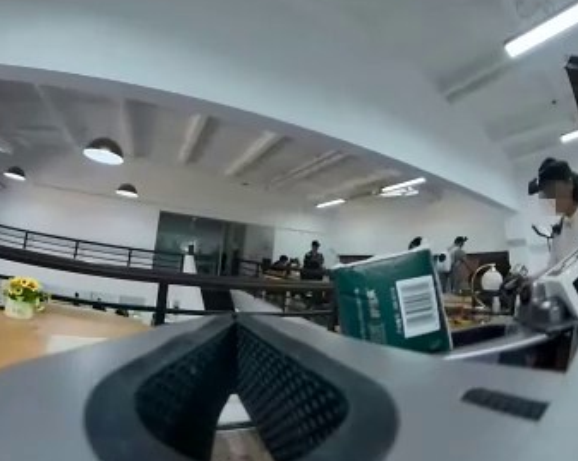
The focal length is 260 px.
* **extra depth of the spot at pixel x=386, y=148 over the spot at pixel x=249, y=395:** 6.8 feet.
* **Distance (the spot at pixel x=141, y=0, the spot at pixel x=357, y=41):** 6.7 feet.
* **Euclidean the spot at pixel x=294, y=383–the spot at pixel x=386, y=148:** 7.8 feet.
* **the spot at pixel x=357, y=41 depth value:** 7.3 feet.
